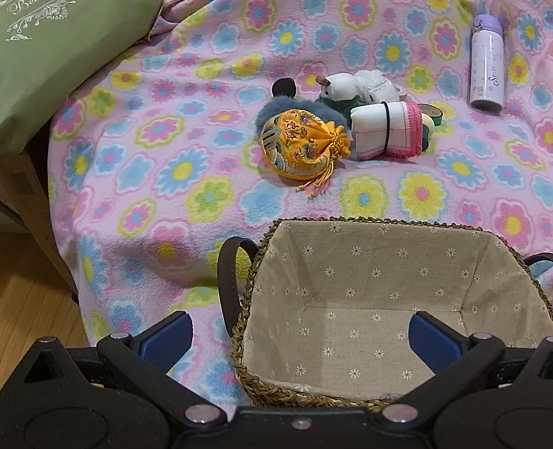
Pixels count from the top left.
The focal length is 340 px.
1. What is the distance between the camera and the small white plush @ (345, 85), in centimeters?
Roughly 40.1 centimeters.
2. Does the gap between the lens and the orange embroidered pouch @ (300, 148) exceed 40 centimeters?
no
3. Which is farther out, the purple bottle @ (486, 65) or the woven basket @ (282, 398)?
The purple bottle.
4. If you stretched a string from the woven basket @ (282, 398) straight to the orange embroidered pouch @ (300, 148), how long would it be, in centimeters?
About 23.4 centimeters.
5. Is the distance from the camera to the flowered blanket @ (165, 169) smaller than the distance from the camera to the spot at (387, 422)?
no
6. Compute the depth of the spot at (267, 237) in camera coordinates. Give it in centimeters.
It's roughly 29.4 centimeters from the lens.
